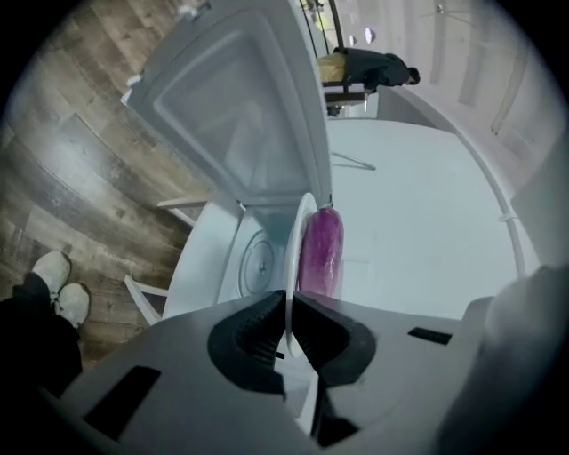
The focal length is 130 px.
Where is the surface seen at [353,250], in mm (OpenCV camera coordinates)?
(294, 104, 543)

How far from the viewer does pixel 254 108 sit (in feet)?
0.394

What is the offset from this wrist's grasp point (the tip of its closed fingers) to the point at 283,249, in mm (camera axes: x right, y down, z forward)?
(-17, 32, 383)

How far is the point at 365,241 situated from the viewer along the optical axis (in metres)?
0.546

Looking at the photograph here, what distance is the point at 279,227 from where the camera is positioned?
1.370ft

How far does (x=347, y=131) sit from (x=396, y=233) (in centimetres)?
91.4

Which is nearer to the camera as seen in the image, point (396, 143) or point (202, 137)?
point (202, 137)

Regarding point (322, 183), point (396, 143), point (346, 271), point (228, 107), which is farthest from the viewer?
point (396, 143)

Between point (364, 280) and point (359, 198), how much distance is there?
0.407 meters

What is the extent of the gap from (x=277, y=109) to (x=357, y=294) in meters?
0.584

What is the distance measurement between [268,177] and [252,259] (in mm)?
232

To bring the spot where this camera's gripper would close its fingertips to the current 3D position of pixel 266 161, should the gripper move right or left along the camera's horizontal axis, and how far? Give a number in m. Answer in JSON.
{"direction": "left", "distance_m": 0.039}

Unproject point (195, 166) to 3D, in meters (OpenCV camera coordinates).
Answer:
(-0.177, -0.117, 0.221)

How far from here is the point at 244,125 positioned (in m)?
0.143

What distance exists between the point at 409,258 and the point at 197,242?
2.496 feet

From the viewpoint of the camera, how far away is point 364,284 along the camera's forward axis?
0.460 meters

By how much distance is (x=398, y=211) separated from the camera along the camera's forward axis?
0.555m

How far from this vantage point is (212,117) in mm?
130

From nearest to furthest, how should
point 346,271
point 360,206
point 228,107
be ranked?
point 228,107, point 346,271, point 360,206

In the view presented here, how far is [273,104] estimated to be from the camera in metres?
0.114

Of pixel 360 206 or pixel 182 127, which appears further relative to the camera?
pixel 360 206

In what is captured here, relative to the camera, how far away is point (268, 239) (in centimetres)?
43.1

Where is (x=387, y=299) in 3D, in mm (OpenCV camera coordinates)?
(402, 289, 420)

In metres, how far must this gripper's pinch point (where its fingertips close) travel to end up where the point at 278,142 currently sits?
0.175

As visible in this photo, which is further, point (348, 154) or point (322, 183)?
point (348, 154)

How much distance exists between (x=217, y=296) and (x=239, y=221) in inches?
7.90

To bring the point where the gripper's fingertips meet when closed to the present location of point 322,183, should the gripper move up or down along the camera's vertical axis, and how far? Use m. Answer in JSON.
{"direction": "up", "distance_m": 0.130}
